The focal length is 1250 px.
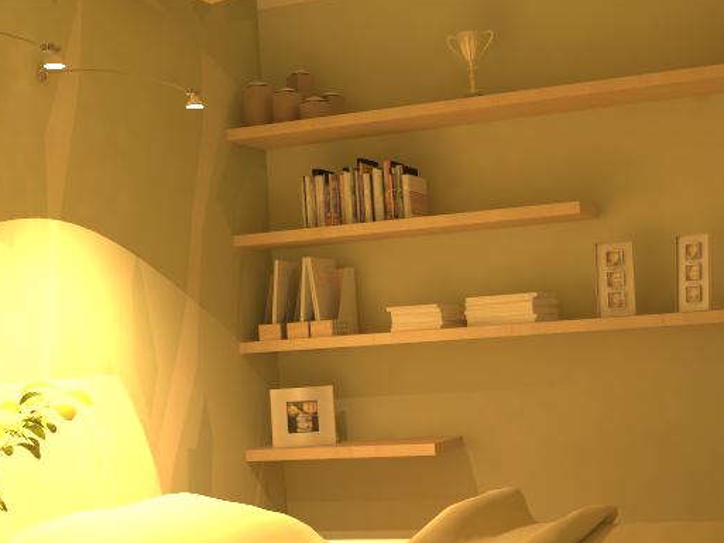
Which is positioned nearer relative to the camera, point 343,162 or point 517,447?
point 517,447

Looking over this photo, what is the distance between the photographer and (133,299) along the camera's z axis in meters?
4.10

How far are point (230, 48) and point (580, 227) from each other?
150cm

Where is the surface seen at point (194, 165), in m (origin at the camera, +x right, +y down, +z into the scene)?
(-0.59, -0.38, 4.51)

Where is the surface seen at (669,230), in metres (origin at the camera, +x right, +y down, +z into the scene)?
(1.09, -0.15, 4.36)

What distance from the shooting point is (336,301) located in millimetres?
4779

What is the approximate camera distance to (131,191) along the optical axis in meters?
4.14

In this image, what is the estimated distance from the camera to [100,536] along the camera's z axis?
2974 millimetres

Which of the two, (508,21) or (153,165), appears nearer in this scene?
(153,165)

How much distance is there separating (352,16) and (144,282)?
56.1 inches

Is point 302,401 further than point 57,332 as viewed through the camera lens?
Yes

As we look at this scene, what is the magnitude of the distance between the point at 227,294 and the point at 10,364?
4.03ft

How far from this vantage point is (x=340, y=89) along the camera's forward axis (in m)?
4.90

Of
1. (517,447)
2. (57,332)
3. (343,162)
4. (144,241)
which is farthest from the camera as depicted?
(343,162)

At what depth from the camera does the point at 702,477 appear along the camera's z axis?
429cm

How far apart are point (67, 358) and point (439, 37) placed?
1.90 meters

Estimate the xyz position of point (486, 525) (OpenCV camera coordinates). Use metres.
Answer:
(0.32, 0.65, 3.18)

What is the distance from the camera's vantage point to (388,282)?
4792mm

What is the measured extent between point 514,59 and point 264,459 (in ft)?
5.71

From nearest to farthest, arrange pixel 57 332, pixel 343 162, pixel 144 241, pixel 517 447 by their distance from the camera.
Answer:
pixel 57 332 → pixel 144 241 → pixel 517 447 → pixel 343 162

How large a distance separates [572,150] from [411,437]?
123 cm

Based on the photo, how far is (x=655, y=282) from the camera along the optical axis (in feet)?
14.4

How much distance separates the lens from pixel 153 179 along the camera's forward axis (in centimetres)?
426
